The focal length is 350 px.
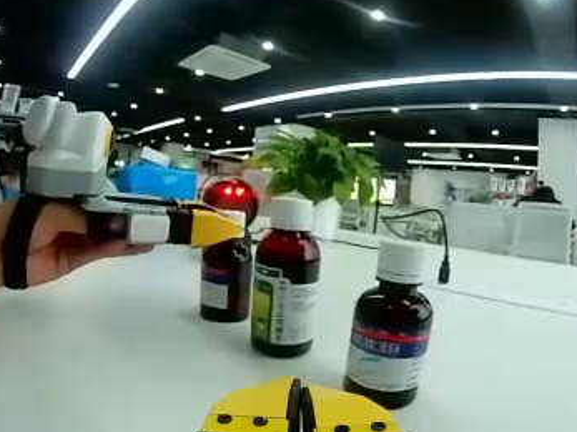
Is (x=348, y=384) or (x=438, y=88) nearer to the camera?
(x=348, y=384)

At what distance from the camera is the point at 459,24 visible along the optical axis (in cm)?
276.6

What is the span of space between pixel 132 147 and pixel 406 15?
496.2 centimetres

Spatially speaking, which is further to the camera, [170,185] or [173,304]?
[170,185]

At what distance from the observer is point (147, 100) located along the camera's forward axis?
556.9 cm

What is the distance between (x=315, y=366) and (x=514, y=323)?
255mm

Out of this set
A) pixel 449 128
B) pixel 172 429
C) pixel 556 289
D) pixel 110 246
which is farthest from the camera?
pixel 449 128

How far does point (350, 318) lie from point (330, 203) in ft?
2.22

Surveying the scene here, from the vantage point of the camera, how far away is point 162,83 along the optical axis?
4.99m

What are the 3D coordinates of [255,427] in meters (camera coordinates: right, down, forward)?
(-0.009, 0.054, 0.077)

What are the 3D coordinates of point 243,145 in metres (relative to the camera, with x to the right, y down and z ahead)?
(-0.706, -1.099, 5.365)

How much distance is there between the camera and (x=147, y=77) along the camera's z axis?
4.80 meters

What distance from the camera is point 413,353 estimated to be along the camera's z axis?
178 mm

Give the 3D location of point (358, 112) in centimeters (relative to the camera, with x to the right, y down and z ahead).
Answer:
(103.7, -156.4, 502.7)

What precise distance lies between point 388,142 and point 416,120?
1.880ft

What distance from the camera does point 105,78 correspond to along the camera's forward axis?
15.741 feet

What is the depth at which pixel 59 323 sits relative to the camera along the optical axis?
0.819ft

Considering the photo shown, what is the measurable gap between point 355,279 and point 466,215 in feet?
2.70

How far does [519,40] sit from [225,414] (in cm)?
398.1

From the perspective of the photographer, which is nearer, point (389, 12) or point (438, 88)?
point (389, 12)

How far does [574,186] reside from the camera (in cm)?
379.7

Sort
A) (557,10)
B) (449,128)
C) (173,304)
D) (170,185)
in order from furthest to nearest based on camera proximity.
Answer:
(449,128) → (557,10) → (170,185) → (173,304)

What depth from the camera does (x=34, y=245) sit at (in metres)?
0.22
